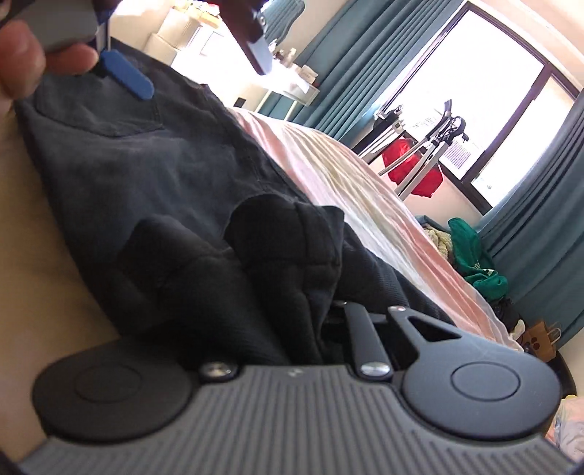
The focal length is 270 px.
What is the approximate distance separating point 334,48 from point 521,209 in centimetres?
192.6

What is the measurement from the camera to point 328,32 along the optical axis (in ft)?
6.333

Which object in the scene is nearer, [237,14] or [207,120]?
[237,14]

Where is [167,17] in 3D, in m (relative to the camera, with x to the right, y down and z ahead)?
(-0.725, -1.170, 1.041)

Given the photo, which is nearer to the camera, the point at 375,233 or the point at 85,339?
the point at 85,339

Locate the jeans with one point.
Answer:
(277,256)

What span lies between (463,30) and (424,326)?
2698 mm

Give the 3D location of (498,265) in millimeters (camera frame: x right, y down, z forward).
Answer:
(1415, 267, 1513)

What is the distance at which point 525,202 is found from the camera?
1357mm

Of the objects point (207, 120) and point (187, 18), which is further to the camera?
point (187, 18)

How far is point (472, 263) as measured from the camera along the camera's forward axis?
56.97 inches

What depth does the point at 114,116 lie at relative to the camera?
0.789 ft

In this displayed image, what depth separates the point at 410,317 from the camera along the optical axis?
3.06 inches

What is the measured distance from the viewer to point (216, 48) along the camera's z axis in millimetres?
1125

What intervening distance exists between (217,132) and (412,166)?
1.318m

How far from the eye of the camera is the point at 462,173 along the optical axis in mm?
1795

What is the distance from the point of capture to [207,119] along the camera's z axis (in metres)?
0.347

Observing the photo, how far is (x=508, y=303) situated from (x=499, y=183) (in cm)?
94.2
